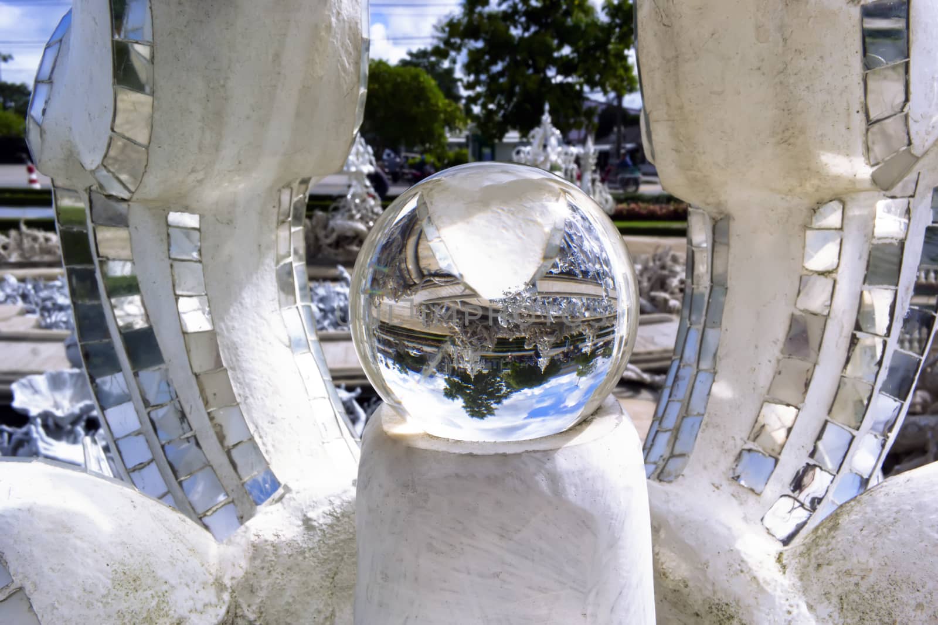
1. What would you say the width of the mirror mosaic tile at (886, 91) is (centimetres)? Return JSON.
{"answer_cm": 2.2}
2. distance camera the silver mirror tile strip at (870, 372)
I need it in centimetres. Return JSON.
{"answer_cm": 67.3}
3. Held next to each other, which is bigger, the silver mirror tile strip at (870, 372) or the mirror mosaic tile at (886, 91)? Return JSON.
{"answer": "silver mirror tile strip"}
4. What is the depth value of the mirror mosaic tile at (886, 91) (centimetres)? Return JSON.
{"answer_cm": 58.7}
